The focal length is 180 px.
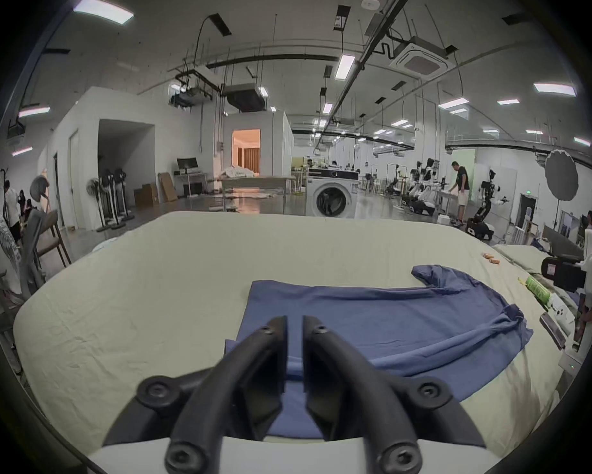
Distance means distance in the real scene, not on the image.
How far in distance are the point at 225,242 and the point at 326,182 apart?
1562 millimetres

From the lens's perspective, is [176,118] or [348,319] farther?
[176,118]

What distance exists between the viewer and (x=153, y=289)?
335mm

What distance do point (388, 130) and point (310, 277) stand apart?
363.13 inches

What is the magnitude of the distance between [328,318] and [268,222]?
0.630 m

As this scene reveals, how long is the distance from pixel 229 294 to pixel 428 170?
5284 mm

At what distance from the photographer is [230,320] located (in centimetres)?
29.8

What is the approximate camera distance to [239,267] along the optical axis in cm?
47.0

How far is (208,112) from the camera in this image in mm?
5004

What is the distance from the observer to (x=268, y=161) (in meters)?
6.349

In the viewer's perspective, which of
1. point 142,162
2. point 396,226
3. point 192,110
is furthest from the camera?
point 192,110

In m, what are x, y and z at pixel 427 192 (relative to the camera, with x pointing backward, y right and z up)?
(-4.030, 3.579, 1.207)

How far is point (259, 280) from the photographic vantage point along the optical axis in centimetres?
42.5

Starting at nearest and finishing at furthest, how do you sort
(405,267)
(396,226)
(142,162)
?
(405,267), (396,226), (142,162)

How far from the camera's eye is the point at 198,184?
5.332m

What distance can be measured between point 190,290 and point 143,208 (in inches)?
202.07

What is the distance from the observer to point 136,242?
1.809 feet

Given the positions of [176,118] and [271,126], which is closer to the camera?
[176,118]

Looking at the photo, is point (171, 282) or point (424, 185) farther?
point (424, 185)

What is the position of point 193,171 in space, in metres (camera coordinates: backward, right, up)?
(-5.119, -3.321, 2.141)

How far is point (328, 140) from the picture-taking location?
7206 millimetres

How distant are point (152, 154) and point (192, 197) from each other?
6.191 feet

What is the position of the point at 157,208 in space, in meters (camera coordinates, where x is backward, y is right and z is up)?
(-3.690, -3.478, 0.726)
